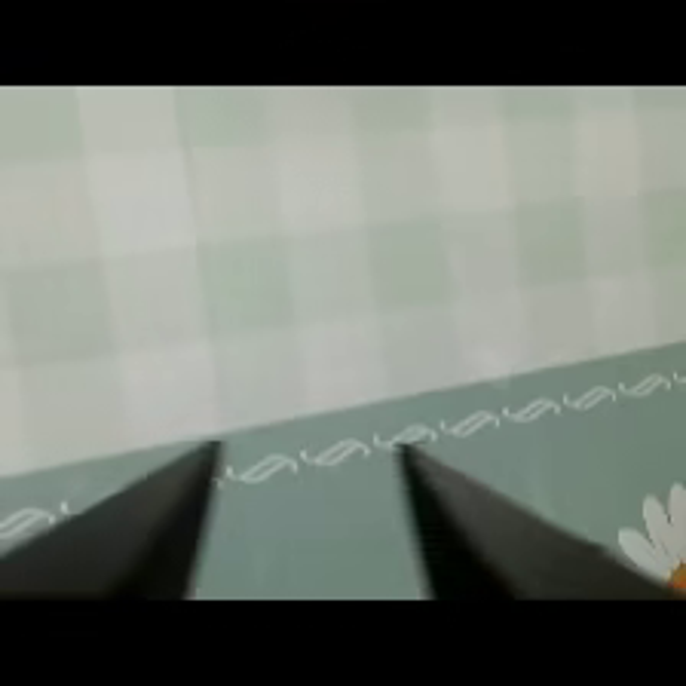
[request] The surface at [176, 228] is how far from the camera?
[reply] About 0.310 m.
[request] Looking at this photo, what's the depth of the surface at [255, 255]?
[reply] About 0.320 m.
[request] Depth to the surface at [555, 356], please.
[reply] About 0.368 m.
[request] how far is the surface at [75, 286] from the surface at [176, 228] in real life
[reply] About 0.048 m.
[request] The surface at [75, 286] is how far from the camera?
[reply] About 0.298 m.
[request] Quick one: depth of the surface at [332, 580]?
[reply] About 0.334 m.
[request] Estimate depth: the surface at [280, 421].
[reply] About 0.326 m.
